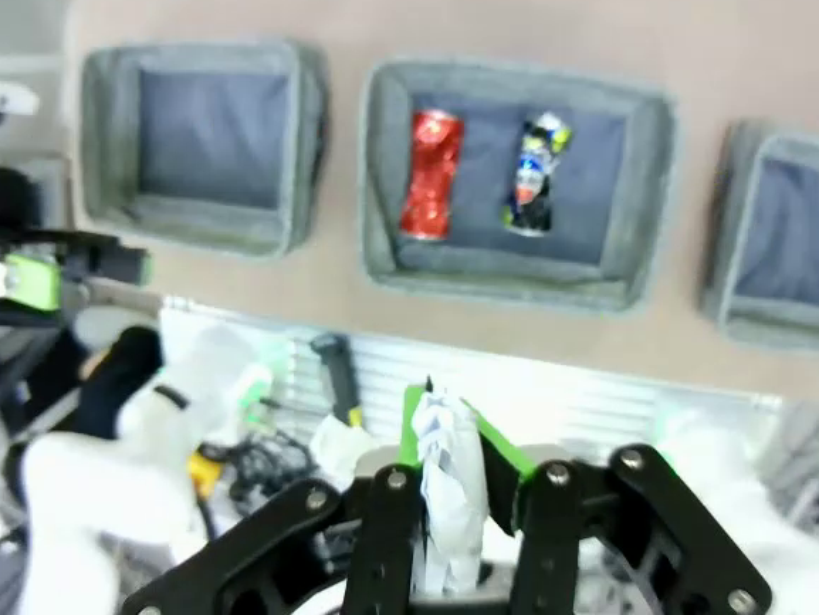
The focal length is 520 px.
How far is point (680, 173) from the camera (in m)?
0.487
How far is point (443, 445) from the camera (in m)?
0.114
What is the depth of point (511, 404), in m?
0.776
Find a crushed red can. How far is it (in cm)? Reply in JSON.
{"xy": [436, 131], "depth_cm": 46.7}
